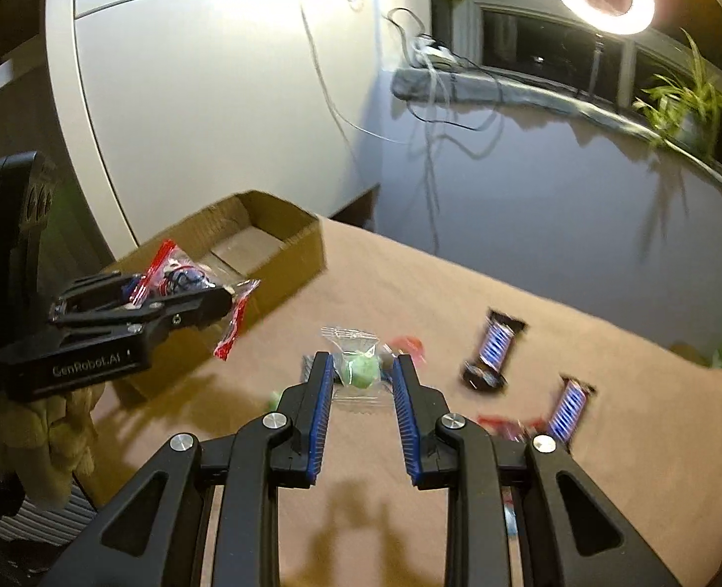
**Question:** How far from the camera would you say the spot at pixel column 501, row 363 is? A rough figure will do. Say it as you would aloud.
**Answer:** Two hundred thirty-two millimetres.

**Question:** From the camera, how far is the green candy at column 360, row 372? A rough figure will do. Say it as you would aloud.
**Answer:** One hundred seventeen millimetres.

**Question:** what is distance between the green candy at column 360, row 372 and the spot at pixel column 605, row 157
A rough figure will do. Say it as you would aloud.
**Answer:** Six hundred forty-one millimetres.

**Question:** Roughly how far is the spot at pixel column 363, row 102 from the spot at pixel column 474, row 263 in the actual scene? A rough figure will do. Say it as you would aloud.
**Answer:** Four hundred ninety-three millimetres.

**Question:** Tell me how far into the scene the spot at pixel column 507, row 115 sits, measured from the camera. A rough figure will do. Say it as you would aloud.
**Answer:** Five hundred one millimetres.

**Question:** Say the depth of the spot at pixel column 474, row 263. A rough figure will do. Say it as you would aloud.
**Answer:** Seven hundred seventy-three millimetres.

